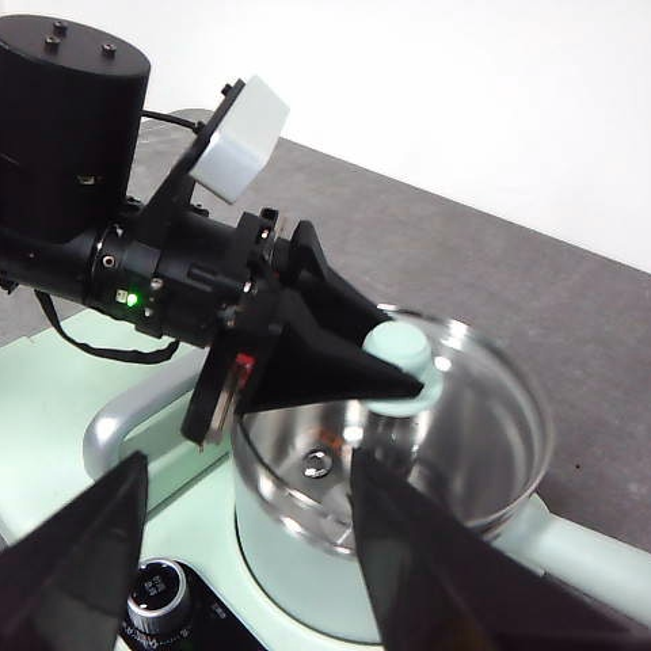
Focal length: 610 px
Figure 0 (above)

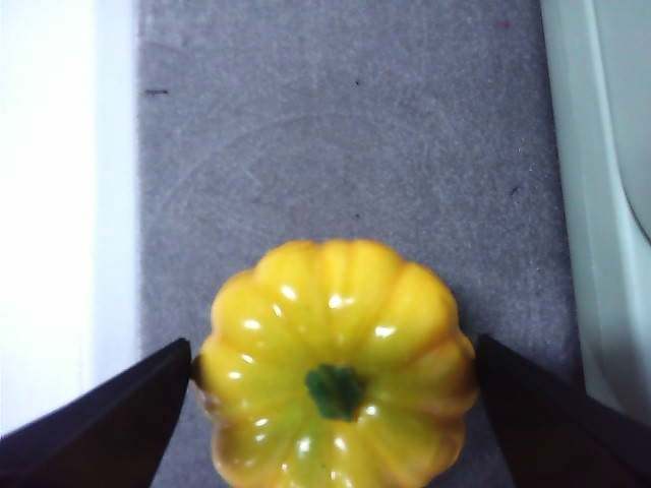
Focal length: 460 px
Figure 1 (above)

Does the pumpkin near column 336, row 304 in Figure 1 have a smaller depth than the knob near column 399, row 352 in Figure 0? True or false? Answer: True.
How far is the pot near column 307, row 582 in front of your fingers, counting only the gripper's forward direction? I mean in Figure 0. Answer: 130 mm.
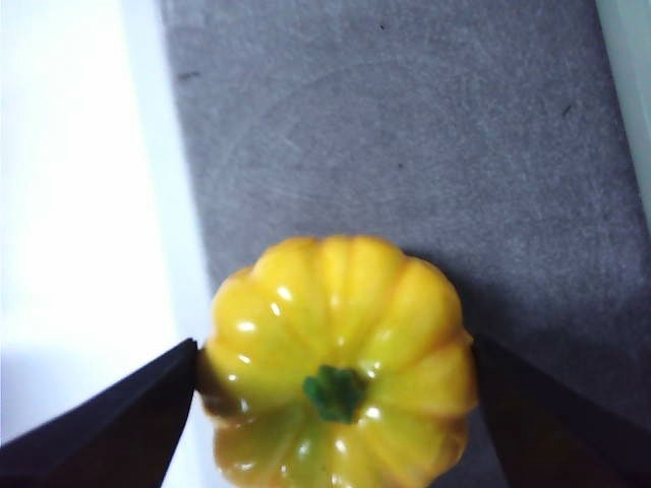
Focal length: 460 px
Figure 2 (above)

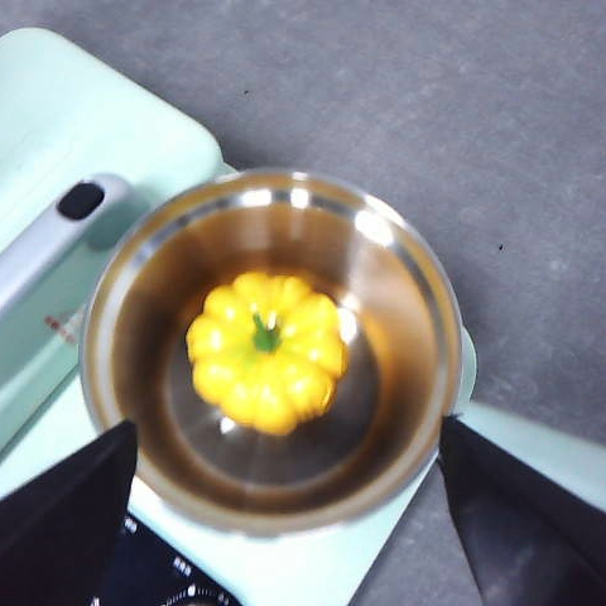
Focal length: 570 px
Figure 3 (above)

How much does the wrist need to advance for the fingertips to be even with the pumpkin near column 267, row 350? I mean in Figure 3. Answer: 133 mm.
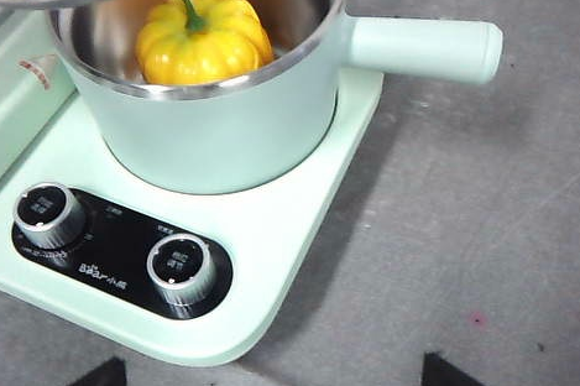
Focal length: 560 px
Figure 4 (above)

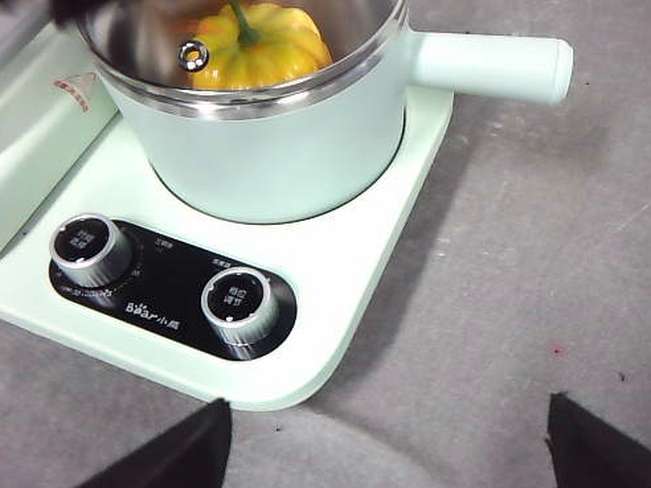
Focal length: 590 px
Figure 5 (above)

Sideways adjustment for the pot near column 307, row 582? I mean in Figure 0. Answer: Right 29 mm.
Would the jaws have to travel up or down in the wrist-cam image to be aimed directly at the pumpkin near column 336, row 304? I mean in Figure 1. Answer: Up.
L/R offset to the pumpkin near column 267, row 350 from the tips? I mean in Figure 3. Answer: Left 10 mm.
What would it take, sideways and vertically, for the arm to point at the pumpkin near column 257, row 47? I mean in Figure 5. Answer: Left 69 mm / up 69 mm.
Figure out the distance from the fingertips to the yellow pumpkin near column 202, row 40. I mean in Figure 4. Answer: 245 mm.
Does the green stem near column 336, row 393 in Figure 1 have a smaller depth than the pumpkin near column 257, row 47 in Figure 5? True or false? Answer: True.
